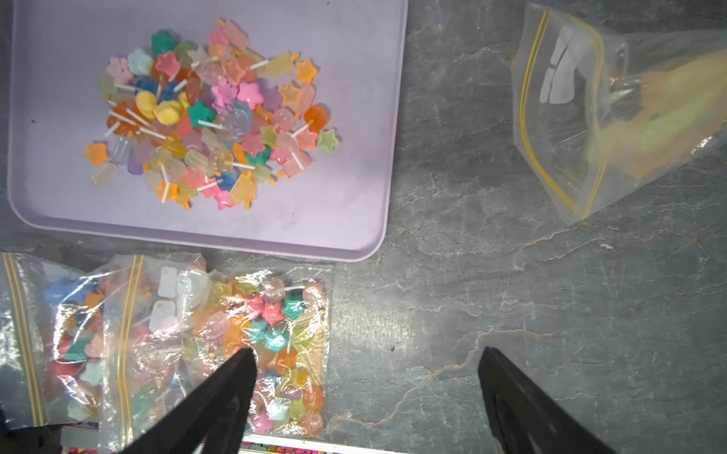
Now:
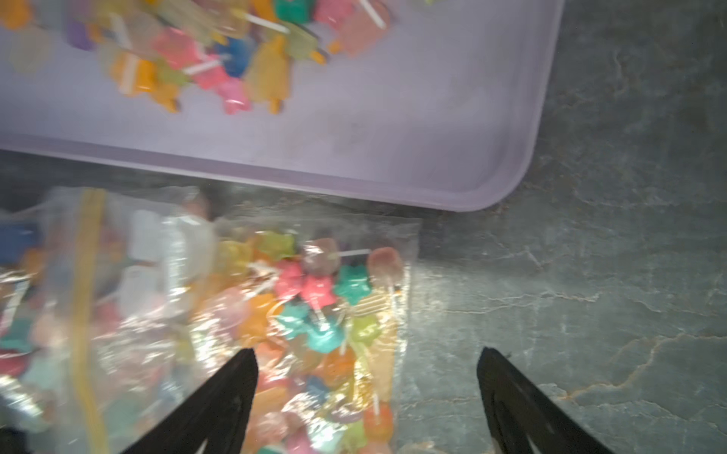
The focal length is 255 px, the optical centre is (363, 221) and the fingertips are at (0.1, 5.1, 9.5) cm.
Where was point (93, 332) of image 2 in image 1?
[132, 342]
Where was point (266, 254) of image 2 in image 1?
[241, 290]
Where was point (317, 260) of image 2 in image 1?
[271, 293]
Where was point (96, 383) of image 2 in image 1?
[130, 377]
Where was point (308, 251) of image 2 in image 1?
[266, 288]
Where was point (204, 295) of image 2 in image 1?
[202, 316]
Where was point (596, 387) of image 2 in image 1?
[448, 367]
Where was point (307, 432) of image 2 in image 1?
[265, 406]
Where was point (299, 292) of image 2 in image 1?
[260, 313]
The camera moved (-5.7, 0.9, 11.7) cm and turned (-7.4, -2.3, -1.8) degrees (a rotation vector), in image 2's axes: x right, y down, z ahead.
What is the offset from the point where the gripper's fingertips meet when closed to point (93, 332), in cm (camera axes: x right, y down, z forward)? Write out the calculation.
Match in image 1: (132, 342)
Lens distortion: small
Without the rotation = (132, 342) rotated by (7.4, 2.3, 1.8) degrees = (157, 294)
Shift in x = 157 - 93 = 64 px
Pixels from centre = 157 - 363 = -206 px
Depth = (focal length · move right - pixels from centre · move ahead) / shift = (255 · (-5.7) - (-206) · 11.7) / 64 = (-1453.5 - (-2410.2)) / 64 = 956.7 / 64 = 14.9 cm
Right of the camera ≈ -15.8 cm
Down from the camera ≈ 6.1 cm
From the fingertips = (right, down, depth) - fingertips = (-15.8, 6.1, 14.9) - (0.1, 5.1, 9.5) = (-15.9, 1.0, 5.4) cm
Between the fingers? no
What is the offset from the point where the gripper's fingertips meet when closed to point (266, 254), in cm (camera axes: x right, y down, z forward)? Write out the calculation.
Match in image 1: (241, 290)
Lens distortion: small, but non-square pixels can throw off triangulation
Estimated depth ≈ 15.6 cm
Right of the camera ≈ -6.0 cm
Down from the camera ≈ 1.8 cm
From the fingertips = (right, down, depth) - fingertips = (-6.0, 1.8, 15.6) - (0.1, 5.1, 9.5) = (-6.1, -3.3, 6.1) cm
Between the fingers? no
